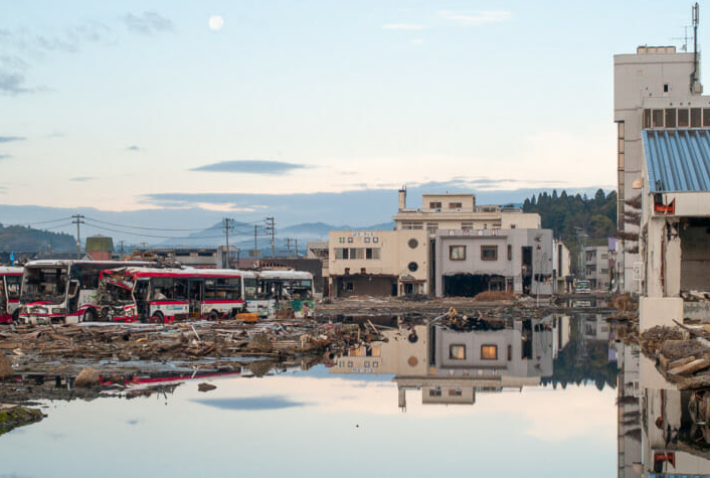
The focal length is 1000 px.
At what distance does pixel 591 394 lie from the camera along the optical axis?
877 inches

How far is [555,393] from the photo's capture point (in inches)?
883

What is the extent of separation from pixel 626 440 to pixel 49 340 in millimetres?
22661

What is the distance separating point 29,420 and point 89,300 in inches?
1022

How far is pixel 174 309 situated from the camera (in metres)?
44.8

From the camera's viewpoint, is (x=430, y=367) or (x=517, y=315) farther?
(x=517, y=315)

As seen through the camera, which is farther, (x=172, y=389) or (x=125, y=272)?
(x=125, y=272)

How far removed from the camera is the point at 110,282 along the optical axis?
42.8m

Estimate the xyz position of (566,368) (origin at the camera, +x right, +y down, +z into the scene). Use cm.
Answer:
(590, 363, 2811)

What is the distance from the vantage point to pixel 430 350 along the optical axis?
112 feet

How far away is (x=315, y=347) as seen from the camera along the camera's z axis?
32.6m

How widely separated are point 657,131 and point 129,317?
23.2 m

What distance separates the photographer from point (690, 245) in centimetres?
4108

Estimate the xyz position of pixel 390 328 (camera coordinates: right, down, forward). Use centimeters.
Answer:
(167, 423, 4714)

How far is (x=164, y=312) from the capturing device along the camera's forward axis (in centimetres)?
4418

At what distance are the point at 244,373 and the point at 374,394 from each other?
207 inches

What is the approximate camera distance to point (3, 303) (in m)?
43.5

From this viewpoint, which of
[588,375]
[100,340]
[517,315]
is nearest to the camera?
[588,375]

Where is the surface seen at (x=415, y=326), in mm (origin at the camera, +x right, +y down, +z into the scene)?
(2957, 4283, 48863)

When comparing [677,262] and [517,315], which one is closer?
[677,262]

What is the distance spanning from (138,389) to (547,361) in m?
13.5

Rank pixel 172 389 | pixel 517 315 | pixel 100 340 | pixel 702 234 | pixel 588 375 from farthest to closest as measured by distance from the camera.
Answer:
1. pixel 517 315
2. pixel 702 234
3. pixel 100 340
4. pixel 588 375
5. pixel 172 389

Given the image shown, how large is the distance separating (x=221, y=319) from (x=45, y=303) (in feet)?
27.3
